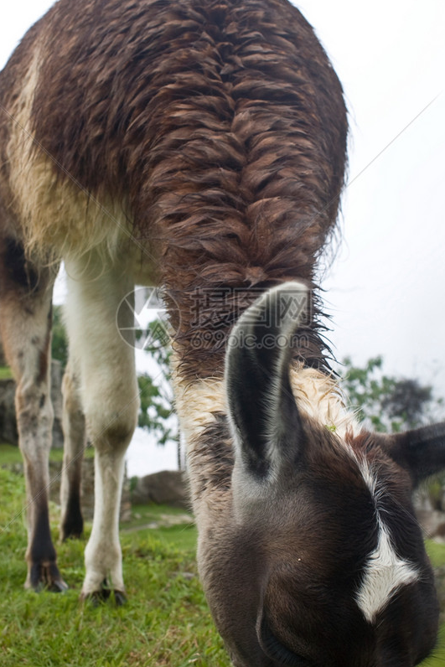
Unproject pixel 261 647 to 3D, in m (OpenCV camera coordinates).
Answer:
(0.10, 0.86, 1.84)

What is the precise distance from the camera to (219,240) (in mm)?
2306

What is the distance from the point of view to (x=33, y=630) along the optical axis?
3.20m

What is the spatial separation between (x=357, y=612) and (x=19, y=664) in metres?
1.91

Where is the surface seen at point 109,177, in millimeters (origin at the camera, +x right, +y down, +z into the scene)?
(-519, -717, 3028)

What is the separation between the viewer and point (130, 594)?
3905 millimetres

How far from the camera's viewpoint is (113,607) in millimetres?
3628

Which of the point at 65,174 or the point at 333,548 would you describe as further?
the point at 65,174

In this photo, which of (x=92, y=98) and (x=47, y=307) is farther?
(x=47, y=307)

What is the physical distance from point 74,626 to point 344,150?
280 centimetres

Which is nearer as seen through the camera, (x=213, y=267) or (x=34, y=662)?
(x=213, y=267)

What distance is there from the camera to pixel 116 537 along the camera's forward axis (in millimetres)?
3813

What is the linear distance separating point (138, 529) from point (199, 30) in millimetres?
9963

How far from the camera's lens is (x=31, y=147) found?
3.49m

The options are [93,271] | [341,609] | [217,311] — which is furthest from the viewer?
[93,271]

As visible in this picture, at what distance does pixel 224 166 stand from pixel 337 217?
128 cm

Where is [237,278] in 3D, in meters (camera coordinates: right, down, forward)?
(0.05, -0.18, 2.21)

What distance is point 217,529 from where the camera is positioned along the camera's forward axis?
2.06 metres

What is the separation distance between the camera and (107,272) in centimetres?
385

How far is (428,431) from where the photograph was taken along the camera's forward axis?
6.70 feet

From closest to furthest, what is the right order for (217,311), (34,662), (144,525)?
(217,311)
(34,662)
(144,525)

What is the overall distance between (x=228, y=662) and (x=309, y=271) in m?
1.89

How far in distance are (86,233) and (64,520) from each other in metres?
2.53
